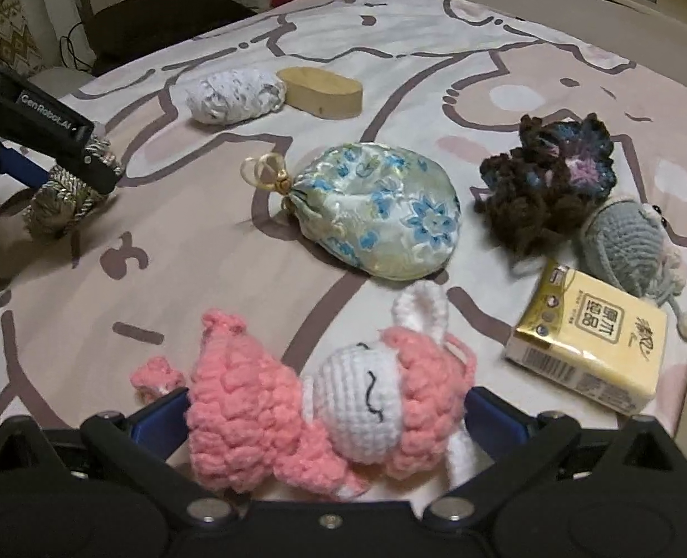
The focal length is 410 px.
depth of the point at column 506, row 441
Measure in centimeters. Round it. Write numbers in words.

ten centimetres

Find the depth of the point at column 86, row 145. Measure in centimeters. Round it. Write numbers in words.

nineteen centimetres

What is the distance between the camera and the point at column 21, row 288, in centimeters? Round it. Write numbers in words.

twenty-one centimetres

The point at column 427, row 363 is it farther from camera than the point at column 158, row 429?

yes

